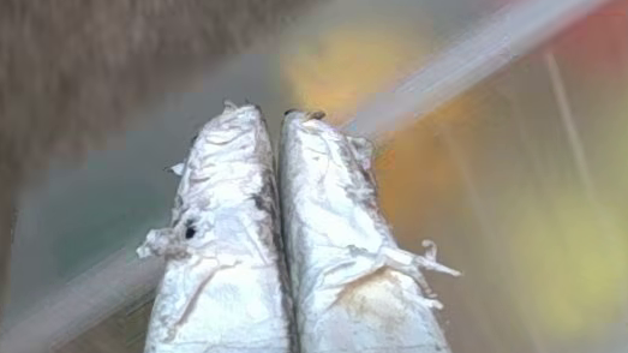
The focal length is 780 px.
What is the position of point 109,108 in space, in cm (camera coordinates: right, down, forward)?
(-6.9, -2.3, 25.7)

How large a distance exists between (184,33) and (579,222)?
0.498 feet

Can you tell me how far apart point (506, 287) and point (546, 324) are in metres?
0.026

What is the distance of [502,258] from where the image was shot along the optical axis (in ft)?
0.925

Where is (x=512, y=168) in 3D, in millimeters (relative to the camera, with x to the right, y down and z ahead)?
(64, -2, 265)

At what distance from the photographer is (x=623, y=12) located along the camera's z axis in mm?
248

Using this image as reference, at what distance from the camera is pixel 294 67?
25.3 centimetres

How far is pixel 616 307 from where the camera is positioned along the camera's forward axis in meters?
0.306

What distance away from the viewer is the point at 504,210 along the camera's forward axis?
10.74 inches

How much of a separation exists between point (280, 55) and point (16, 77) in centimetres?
8.7

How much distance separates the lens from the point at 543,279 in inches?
11.48

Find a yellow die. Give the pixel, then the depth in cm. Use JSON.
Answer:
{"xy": [352, 65], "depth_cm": 24.3}

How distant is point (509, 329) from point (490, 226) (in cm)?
4.7

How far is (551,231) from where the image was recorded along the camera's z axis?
28.3 cm

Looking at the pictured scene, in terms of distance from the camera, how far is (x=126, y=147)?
25.9cm
